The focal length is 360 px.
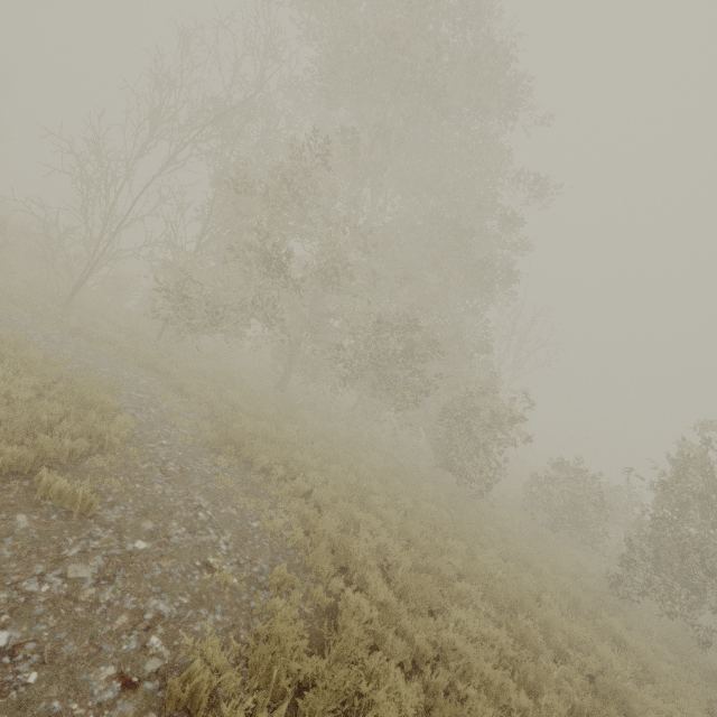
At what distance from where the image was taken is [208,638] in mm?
4133

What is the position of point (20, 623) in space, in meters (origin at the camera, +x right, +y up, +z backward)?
(-3.34, -2.62, -3.55)

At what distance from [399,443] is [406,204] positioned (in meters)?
10.7

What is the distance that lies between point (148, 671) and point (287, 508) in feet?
14.4

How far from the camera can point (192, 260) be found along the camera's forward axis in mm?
11961

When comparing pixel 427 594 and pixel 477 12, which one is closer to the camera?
pixel 427 594

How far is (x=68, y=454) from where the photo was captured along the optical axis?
613cm

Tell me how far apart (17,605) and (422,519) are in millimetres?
8384

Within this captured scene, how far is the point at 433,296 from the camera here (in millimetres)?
16609

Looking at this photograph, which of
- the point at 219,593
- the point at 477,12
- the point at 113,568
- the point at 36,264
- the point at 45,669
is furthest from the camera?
the point at 36,264

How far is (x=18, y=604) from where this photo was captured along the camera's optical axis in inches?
145

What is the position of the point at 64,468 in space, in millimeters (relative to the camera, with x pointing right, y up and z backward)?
(-4800, -1801, -5852)

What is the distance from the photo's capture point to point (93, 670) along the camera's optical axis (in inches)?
137

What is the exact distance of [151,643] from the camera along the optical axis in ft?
13.0

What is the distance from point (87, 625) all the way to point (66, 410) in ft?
15.8

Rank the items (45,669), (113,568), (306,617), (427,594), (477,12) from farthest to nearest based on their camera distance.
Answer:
(477,12) → (427,594) → (306,617) → (113,568) → (45,669)

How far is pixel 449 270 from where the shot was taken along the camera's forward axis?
1563 centimetres

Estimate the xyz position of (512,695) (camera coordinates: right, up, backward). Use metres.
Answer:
(2.14, -4.67, -4.98)

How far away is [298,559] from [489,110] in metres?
15.2

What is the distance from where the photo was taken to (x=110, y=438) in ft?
22.6

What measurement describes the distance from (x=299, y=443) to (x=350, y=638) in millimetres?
6842

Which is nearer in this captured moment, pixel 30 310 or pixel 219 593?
pixel 219 593

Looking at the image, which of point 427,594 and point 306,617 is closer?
point 306,617
